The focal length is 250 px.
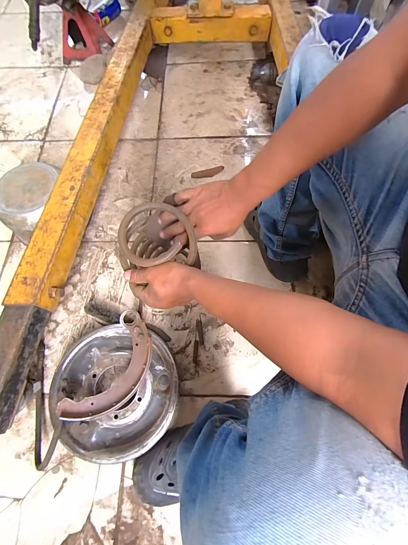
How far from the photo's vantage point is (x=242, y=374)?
598mm

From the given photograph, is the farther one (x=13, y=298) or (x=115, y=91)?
(x=115, y=91)

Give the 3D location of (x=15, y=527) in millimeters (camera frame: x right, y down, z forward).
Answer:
(-370, 499, 498)

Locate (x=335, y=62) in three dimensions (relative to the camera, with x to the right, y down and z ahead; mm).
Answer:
(172, -274, 332)

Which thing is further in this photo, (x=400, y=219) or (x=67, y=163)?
(x=67, y=163)

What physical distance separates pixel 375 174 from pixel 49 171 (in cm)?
72.4

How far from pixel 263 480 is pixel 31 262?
1.855 feet

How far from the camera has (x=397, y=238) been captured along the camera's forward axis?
317mm

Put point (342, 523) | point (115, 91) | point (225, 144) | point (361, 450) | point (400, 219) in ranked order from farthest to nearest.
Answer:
point (225, 144)
point (115, 91)
point (400, 219)
point (361, 450)
point (342, 523)

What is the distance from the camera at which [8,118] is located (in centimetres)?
90.6

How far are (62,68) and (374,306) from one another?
135.4 cm

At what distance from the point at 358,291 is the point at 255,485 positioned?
0.872ft

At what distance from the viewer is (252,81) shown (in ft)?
3.11

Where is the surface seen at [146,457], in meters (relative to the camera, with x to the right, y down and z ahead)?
(-0.115, 0.366, 0.503)

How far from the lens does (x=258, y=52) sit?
1.04m

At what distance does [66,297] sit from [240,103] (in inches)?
34.63

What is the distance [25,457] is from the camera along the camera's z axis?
537 millimetres

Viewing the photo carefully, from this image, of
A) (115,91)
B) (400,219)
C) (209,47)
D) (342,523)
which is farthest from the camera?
(209,47)

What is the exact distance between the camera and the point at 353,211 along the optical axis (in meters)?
0.35

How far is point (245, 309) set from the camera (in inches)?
11.07

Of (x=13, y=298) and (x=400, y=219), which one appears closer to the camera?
(x=400, y=219)

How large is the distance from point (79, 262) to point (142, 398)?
1.325 ft

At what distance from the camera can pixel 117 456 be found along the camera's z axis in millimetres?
505
